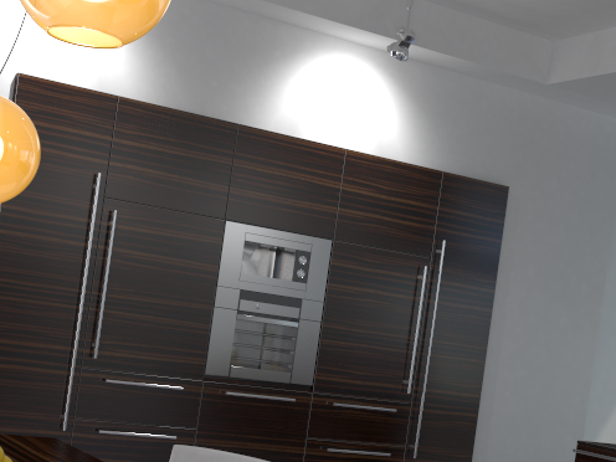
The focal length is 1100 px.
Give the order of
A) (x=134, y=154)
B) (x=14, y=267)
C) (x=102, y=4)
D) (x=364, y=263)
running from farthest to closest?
(x=364, y=263), (x=134, y=154), (x=14, y=267), (x=102, y=4)

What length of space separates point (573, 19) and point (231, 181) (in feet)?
8.05

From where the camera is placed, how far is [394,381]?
7.45m

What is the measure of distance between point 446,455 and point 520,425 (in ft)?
2.46

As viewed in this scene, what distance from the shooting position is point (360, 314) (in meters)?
7.31

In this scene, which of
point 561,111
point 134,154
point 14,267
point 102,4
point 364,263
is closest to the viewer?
point 102,4

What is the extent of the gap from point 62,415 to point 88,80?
195 cm

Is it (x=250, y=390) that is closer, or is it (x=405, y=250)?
(x=250, y=390)

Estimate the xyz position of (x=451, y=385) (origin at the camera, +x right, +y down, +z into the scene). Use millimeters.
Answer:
(997, 1080, 7709)

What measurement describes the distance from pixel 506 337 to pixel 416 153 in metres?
1.52

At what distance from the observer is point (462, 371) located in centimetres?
776

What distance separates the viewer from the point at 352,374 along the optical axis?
7277 mm

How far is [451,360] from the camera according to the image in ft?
25.3

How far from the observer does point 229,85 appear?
6889mm

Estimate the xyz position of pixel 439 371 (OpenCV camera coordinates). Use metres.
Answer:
(0.90, 0.98, 7.65)

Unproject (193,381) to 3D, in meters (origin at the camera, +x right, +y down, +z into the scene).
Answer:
(-0.70, 0.92, 6.67)

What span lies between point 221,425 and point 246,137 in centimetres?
180

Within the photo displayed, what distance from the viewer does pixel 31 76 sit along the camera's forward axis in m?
6.17

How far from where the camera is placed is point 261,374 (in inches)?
272

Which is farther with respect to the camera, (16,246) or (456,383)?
(456,383)

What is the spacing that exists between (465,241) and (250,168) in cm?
176

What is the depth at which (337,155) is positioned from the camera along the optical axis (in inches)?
285
